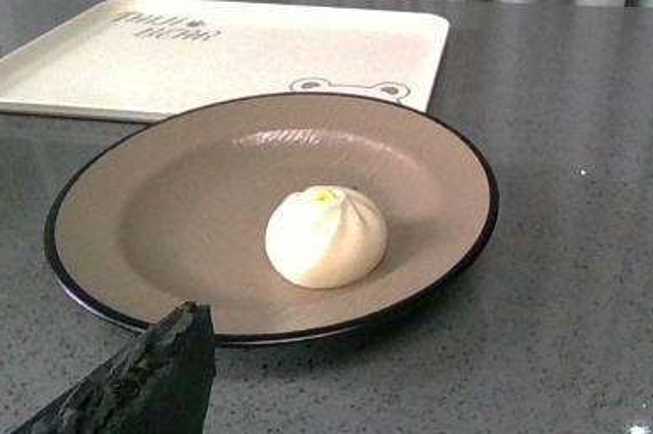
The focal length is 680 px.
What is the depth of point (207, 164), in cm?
40.5
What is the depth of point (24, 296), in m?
0.347
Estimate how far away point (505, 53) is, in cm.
66.0
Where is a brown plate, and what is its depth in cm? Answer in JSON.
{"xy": [156, 230], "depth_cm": 35.8}
